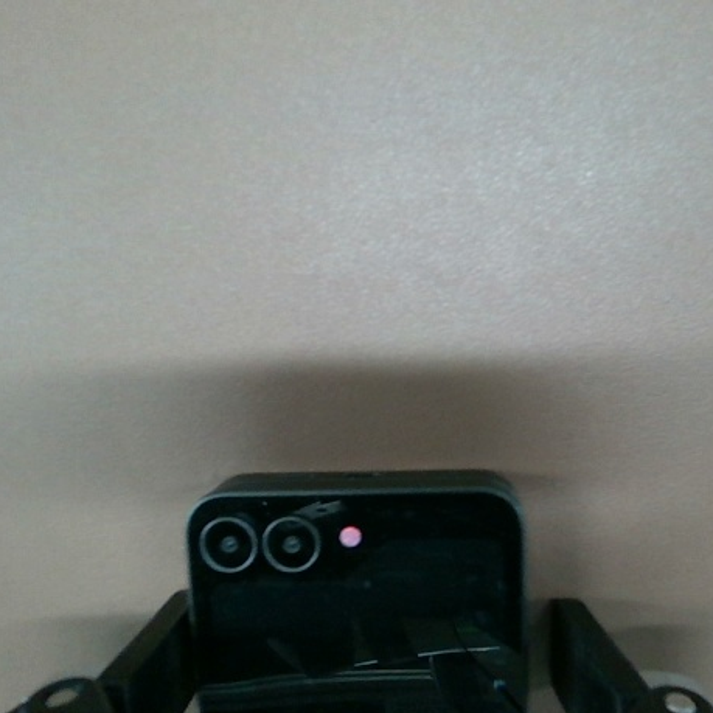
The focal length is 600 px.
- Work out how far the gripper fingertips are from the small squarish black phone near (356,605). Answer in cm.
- Measured from the fingertips, the small squarish black phone near (356,605) is 4.2 cm away.
